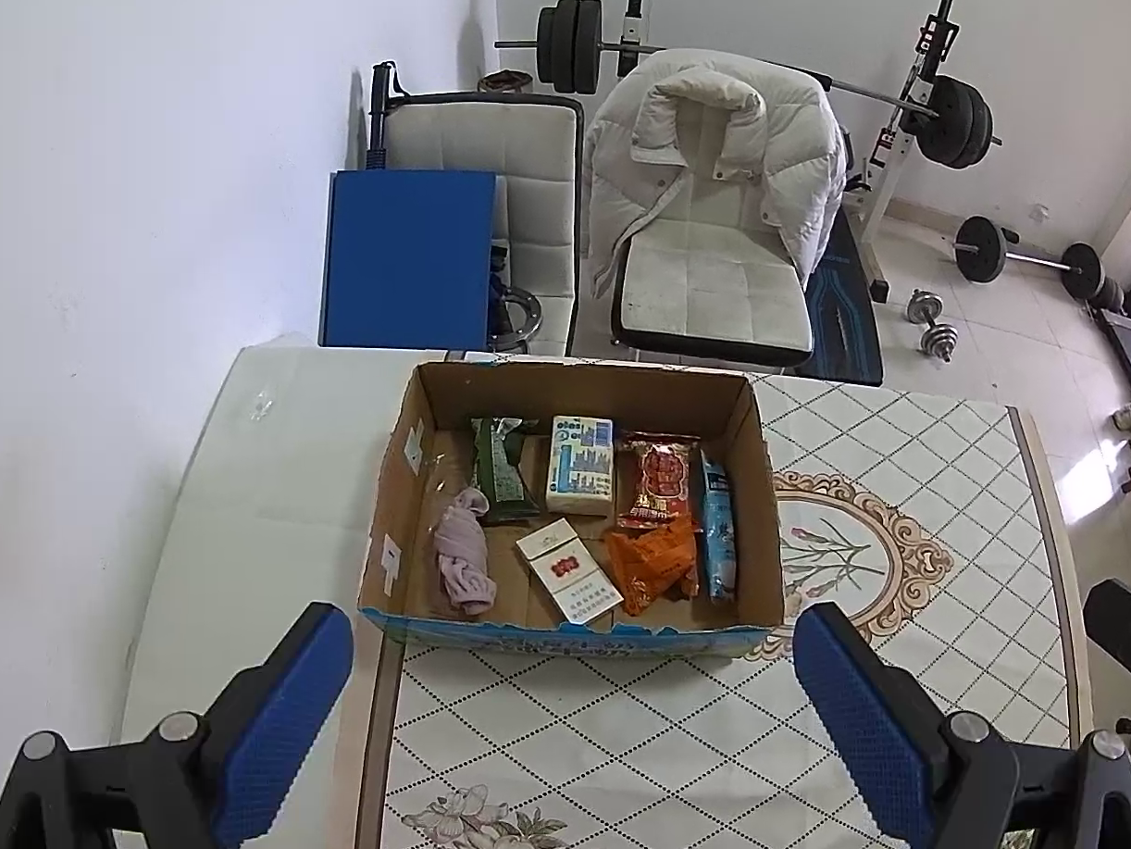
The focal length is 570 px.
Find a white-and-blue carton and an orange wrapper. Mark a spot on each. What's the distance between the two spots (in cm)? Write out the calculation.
White-and-blue carton: pixel (578, 463), depth ≈ 54.5 cm
Orange wrapper: pixel (652, 563), depth ≈ 48.1 cm
Gap in the image plane ≈ 10.5 cm
Depth gap = 54.5 - 48.1 = 6.4 cm
Distance = sqrt(gap in the image plane^2 + depth gap^2) = sqrt(10.5^2 + 6.4^2) = 12.3 cm
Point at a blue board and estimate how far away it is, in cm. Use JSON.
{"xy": [408, 257], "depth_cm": 91.2}
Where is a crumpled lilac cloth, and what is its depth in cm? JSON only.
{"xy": [461, 551], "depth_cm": 49.4}
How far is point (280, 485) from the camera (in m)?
0.579
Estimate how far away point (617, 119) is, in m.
1.068
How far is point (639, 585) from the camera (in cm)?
49.5
